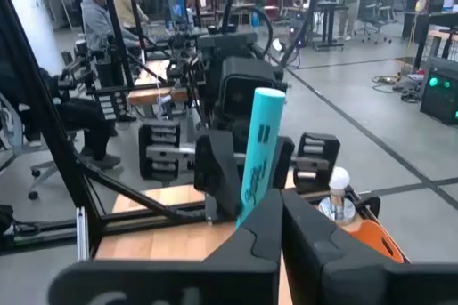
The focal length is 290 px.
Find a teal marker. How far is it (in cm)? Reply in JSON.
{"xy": [269, 100], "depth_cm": 16.3}
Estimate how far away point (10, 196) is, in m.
2.271
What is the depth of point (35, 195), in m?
2.257
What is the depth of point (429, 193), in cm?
211.6
